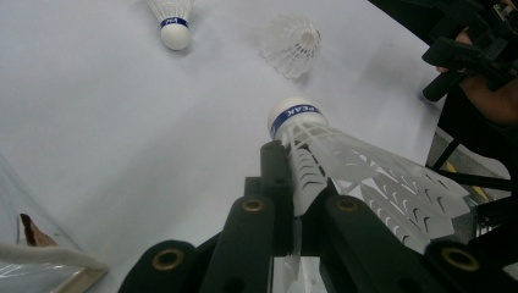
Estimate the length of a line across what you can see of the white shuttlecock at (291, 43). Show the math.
Physical size ≈ 6.9 cm
Endpoints: (269, 26), (313, 61)
Size in the image = √((313 - 269)² + (61 - 26)²) = 56 px
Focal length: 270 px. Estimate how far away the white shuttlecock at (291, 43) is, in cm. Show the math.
Distance = focal length · physical size / size in the image = 270 · 6.9 / 56 = 33.3 cm
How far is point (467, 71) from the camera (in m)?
0.239
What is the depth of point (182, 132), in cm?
21.5
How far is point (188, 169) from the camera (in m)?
0.201
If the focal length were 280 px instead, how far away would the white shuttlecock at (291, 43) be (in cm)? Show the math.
Distance = focal length · physical size / size in the image = 280 · 6.9 / 56 = 34.5 cm
